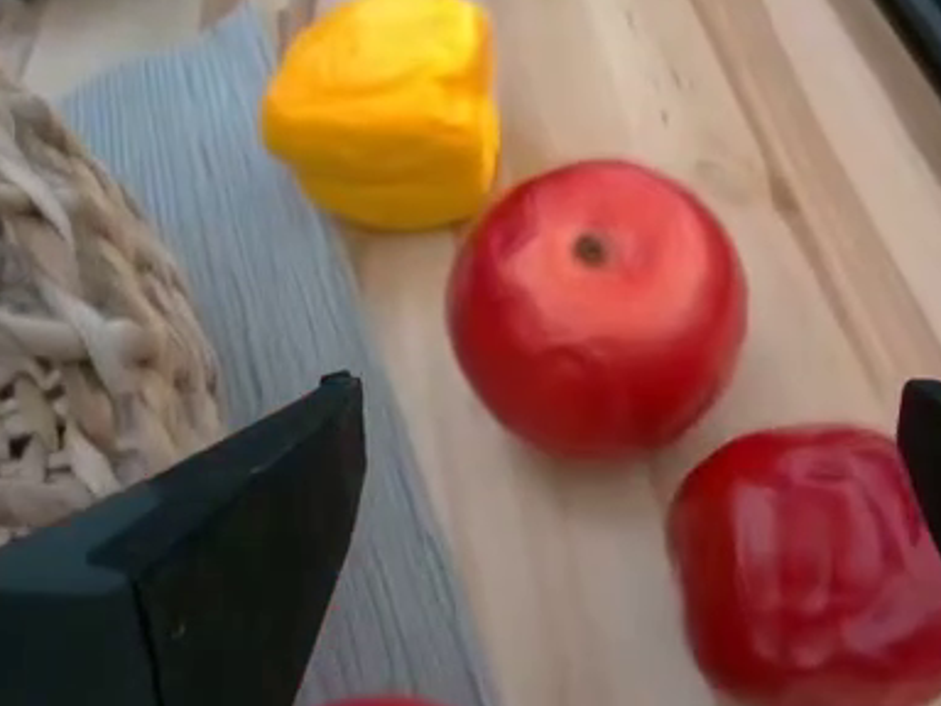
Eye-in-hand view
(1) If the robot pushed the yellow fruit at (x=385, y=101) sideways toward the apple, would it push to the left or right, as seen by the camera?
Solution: Right
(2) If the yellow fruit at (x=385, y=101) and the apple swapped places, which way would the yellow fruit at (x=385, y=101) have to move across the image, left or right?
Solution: Right
